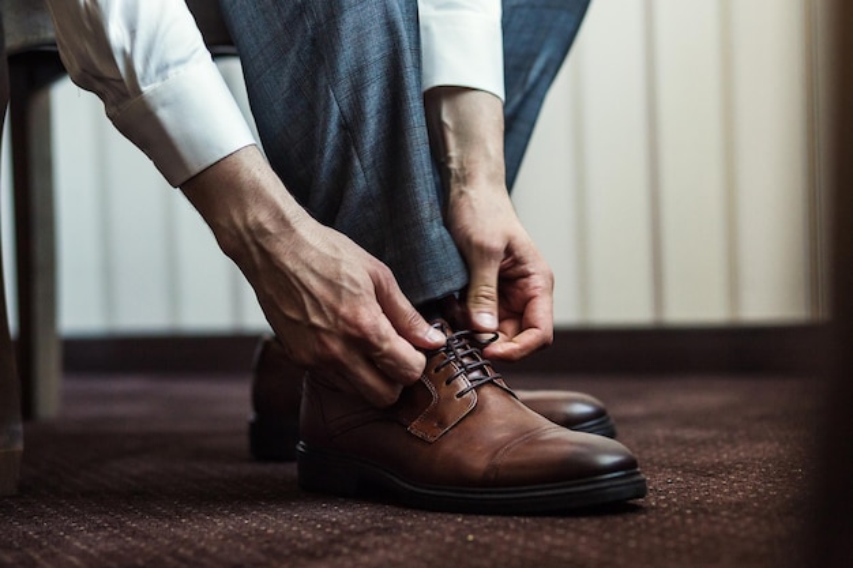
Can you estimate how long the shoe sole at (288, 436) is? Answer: 0.32 meters
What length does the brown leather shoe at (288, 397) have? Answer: 0.31 meters
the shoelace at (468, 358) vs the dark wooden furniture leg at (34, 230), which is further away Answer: the dark wooden furniture leg
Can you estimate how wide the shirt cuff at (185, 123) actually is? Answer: 0.07 meters
